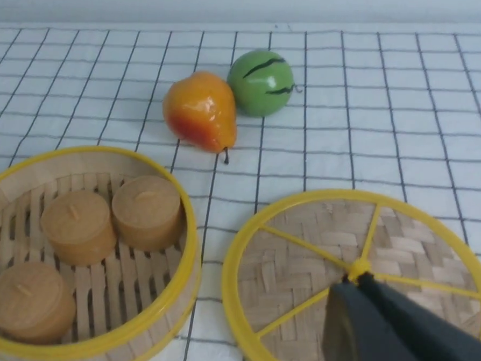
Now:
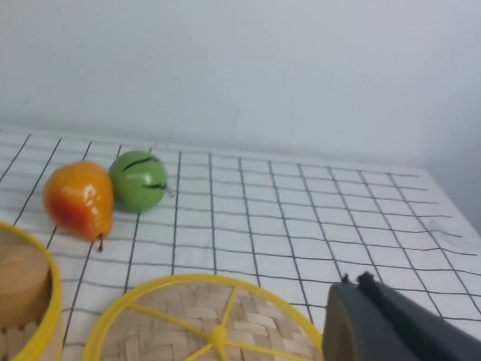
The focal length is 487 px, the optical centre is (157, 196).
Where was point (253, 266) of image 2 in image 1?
[398, 173]
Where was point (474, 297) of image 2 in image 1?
out of view
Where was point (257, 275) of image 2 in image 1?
[403, 184]
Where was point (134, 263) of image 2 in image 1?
[262, 175]
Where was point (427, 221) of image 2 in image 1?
out of view
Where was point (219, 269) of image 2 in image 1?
[357, 180]
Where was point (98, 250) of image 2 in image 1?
[224, 162]
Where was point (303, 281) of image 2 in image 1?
[457, 190]
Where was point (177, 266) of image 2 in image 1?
[309, 177]
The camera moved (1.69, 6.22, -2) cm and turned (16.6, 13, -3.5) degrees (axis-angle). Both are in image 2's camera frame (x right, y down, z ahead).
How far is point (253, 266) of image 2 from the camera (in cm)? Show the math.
Same point in image 1: (398, 173)
Lens distortion: small
Corrected for the turn = (398, 173) rotated by (-16.6, -13, 3.5) degrees = (274, 324)
Shift in y = 324 - 266 = 58 px
Pixels from centre = 324 - 196 = 128 px
Depth = (focal length · move down - pixels from centre · move ahead) / shift = (487 · 6.22 - 128 · (-2)) / 58 = (3029.14 - (-256)) / 58 = 3285.14 / 58 = 56.6 cm
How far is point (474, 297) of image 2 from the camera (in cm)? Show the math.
Same point in image 1: out of view, so can't triangulate
Estimated depth ≈ 53.5 cm
